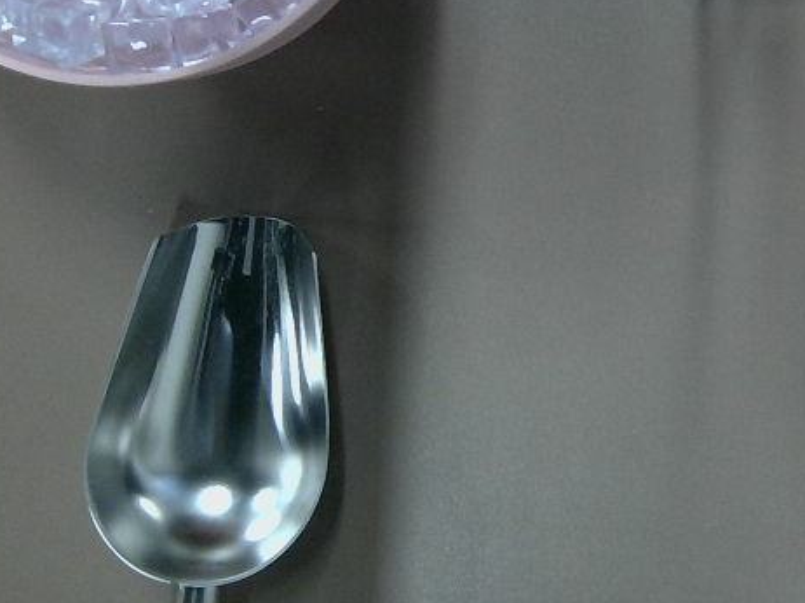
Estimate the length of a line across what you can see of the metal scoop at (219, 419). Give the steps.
True size ≈ 14.9 cm
Endpoints: (168, 581), (282, 222)
Size in the image = √((282 − 168)² + (581 − 222)²) = 377 px
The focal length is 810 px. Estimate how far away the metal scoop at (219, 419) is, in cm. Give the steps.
Distance = focal length × true size ÷ size in the image = 810 × 14.9 ÷ 377 = 32.0 cm
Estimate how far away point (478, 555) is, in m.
0.362
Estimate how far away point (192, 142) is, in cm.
36.2
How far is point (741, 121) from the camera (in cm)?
36.0
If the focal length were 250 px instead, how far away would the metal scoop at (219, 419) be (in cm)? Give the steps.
Distance = focal length × true size ÷ size in the image = 250 × 14.9 ÷ 377 = 9.9 cm
